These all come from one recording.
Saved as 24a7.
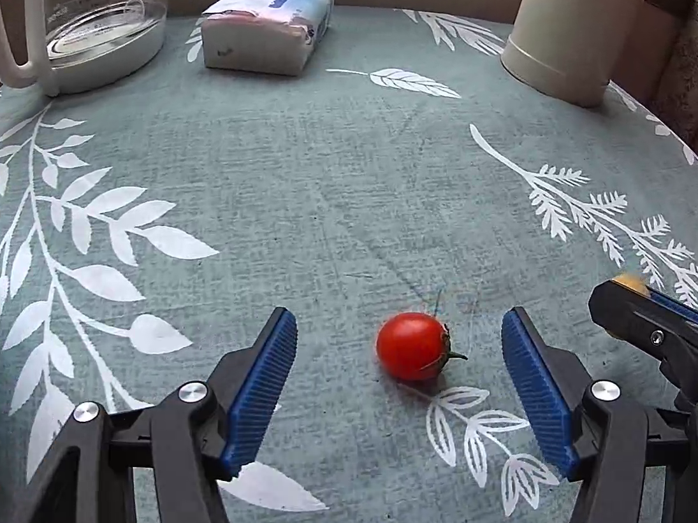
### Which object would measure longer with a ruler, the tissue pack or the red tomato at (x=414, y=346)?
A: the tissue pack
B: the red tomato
A: the tissue pack

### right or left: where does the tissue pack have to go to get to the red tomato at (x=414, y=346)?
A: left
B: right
B: right

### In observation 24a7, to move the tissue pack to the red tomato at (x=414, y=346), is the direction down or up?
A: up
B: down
B: down

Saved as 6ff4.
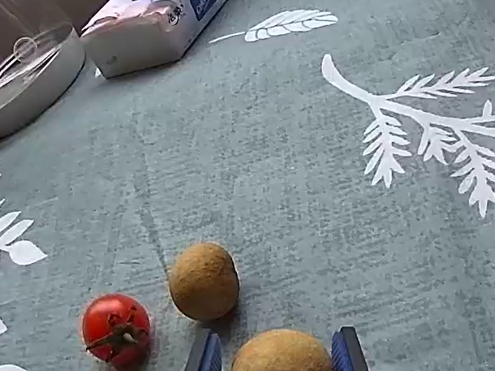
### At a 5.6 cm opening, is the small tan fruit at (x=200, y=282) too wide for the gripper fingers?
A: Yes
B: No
B: No

